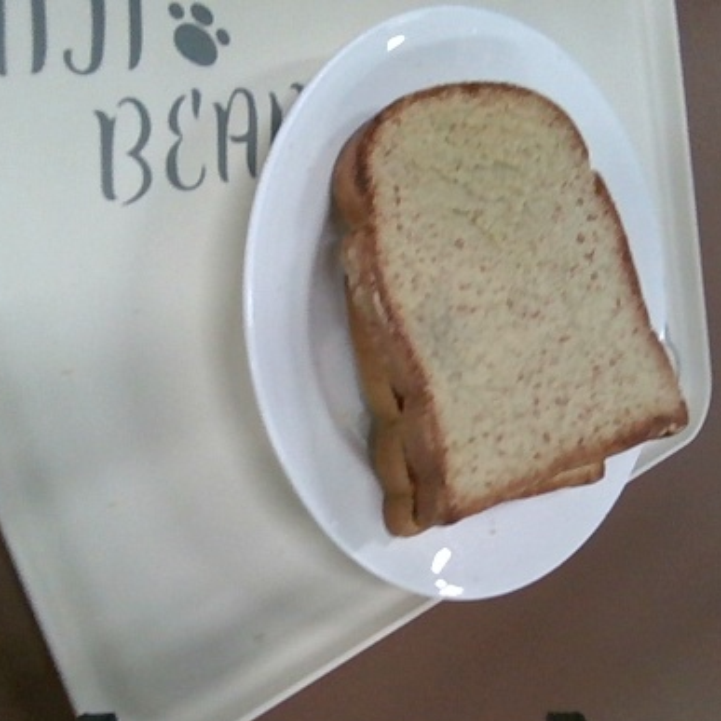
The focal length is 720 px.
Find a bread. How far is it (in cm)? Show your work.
Location: (513, 362)
Edge pixels: (425, 90), (543, 490)
Size in pixels = sqrt((543 - 425)^2 + (490 - 90)^2) = 417 px
Real size ≈ 13.9 cm
Distance from the camera = focal length * real size / size in pixels = 720 * 13.9 / 417 = 24.0 cm
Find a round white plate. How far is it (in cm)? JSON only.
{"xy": [496, 550], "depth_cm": 30.0}
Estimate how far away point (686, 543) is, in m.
0.439
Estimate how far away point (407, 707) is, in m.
0.311
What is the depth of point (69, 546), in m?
0.221
